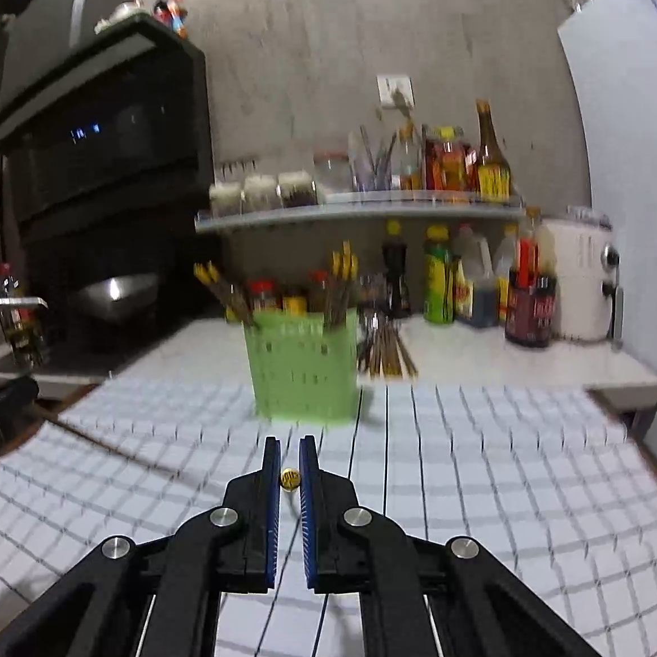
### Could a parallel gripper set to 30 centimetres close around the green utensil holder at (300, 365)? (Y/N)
Y

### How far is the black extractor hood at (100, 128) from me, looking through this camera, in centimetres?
78.0 centimetres

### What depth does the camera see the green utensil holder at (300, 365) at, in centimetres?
42.9 centimetres

